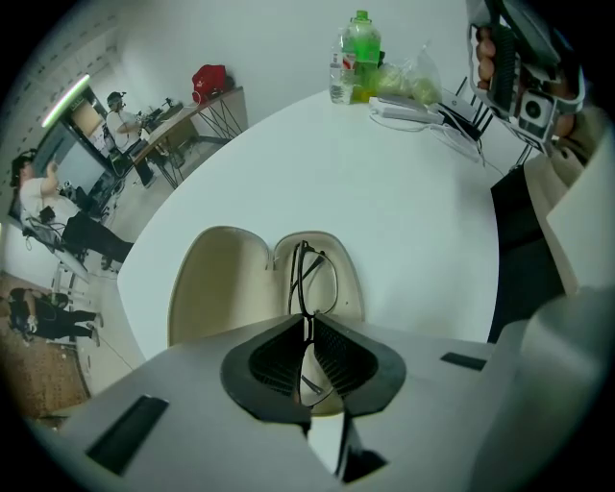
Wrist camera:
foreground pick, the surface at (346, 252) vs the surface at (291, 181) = the surface at (346, 252)
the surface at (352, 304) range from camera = 13 cm
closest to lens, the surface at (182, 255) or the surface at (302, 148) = the surface at (182, 255)
